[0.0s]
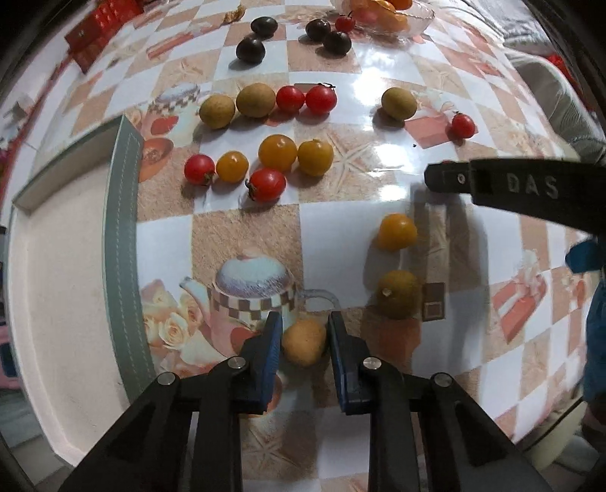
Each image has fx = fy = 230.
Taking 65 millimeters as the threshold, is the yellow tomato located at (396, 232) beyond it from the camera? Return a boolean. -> true
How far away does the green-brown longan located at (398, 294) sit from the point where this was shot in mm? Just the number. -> 113
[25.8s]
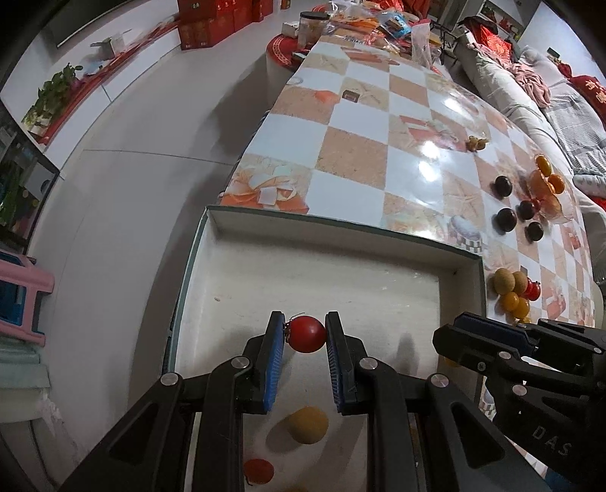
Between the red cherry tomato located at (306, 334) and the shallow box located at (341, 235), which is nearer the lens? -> red cherry tomato
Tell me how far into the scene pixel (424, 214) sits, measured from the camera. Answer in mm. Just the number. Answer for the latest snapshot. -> 196
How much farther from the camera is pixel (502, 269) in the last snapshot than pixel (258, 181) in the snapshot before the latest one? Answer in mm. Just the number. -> 52
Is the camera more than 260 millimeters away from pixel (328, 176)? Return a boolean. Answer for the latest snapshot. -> false
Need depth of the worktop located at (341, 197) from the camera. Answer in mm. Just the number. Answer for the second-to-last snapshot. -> 139
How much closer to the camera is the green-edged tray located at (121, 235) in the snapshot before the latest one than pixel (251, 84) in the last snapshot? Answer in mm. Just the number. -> 931
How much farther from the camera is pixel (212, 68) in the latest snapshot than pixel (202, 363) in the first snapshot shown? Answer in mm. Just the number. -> 960
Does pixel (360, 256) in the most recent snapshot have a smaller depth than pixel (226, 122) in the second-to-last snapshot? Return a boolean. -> false
